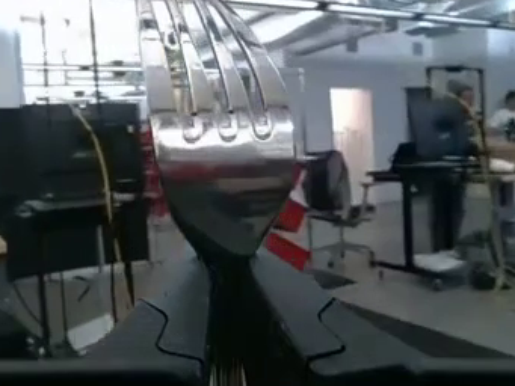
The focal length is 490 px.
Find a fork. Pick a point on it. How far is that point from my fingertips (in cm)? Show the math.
Where the fingertips would meet: at (232, 261), depth ≈ 11.0 cm
Fork: at (221, 124), depth ≈ 9.1 cm
Forward = object depth - fingertip depth = 9.1 - 11.0 = -1.9 cm
Right of the fingertips ≈ -0.4 cm
Down from the fingertips ≈ -2.9 cm
Straight-line distance = √(forward² + right² + down²) = √((-1.9)² + (-0.4)² + (-2.9)²) = 3.5 cm
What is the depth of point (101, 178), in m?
2.56
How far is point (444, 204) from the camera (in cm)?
408.0
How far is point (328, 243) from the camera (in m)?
4.40
